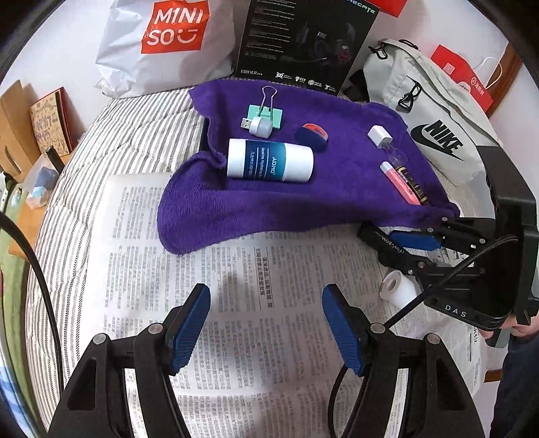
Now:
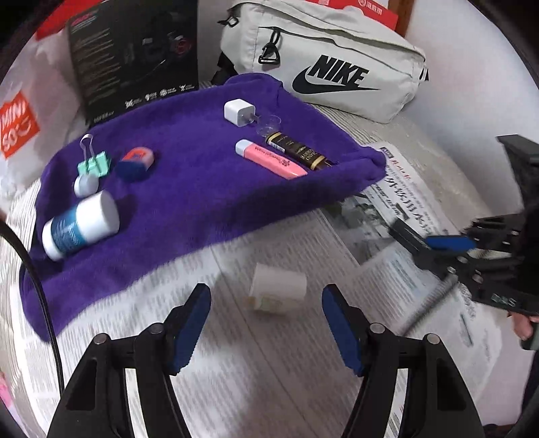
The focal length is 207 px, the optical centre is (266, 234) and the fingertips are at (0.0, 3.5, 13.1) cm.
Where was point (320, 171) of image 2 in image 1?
[425, 207]
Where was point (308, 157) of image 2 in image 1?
[419, 194]
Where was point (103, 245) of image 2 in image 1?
[284, 186]
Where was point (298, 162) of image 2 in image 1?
[413, 194]
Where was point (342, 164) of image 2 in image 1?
[437, 208]
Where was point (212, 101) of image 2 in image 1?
[359, 117]
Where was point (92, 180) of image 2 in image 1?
[270, 128]
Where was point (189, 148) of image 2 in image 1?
[347, 147]
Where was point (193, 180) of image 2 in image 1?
[355, 175]
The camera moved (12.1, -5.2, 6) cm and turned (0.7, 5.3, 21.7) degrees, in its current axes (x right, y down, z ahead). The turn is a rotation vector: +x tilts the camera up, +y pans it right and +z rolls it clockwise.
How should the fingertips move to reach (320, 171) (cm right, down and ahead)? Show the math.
In image 1: (425, 207)
Lens distortion: too large to triangulate
Depth by eye ≈ 15.0 cm
Right of the camera ≈ 4.1 cm
Down from the camera ≈ -4.8 cm
Offset = (right, down, depth) - fingertips = (4.1, -4.8, 15.0) - (0.0, 3.5, 13.1) = (4.1, -8.3, 1.9) cm
Between the fingers? no
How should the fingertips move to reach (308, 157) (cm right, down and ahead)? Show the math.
In image 1: (419, 194)
Lens distortion: too large to triangulate
Depth by eye ≈ 19.2 cm
Right of the camera ≈ 4.1 cm
Down from the camera ≈ -7.6 cm
Offset = (right, down, depth) - fingertips = (4.1, -7.6, 19.2) - (0.0, 3.5, 13.1) = (4.1, -11.1, 6.1) cm
Between the fingers? no
